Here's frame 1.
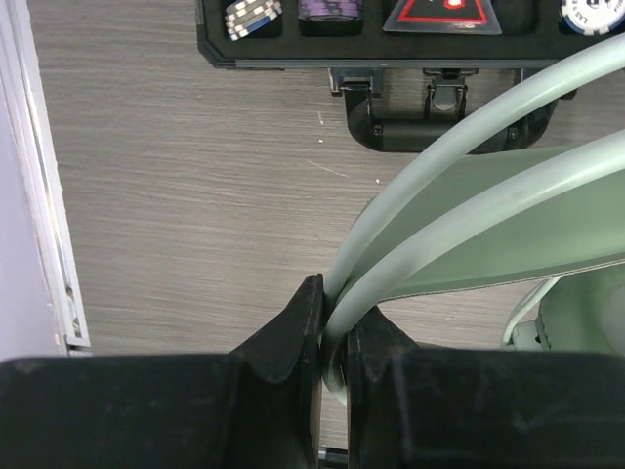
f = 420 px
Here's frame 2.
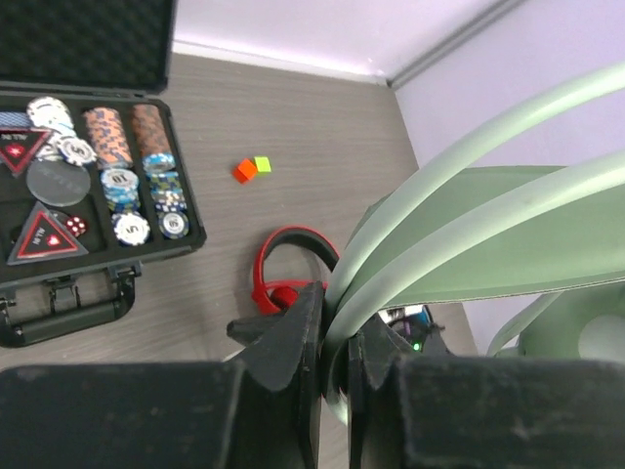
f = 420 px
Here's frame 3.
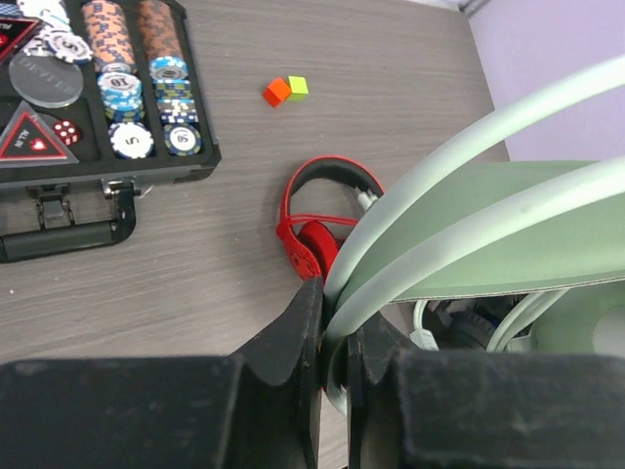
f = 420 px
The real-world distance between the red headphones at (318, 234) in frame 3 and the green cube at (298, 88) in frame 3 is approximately 22.6 cm.
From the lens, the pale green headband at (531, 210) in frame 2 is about 8.1 cm away.
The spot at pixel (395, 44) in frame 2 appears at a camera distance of 89.5 cm.
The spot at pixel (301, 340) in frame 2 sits 8.5 cm from the camera.
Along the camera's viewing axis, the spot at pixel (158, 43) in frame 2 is 54.6 cm out.
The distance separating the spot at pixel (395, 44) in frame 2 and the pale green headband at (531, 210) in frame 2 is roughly 91.8 cm.
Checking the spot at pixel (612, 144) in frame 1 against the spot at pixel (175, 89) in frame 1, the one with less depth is the spot at pixel (612, 144) in frame 1.
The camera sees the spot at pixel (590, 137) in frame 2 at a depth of 74.9 cm.
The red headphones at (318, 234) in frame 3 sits 49.1 cm from the camera.
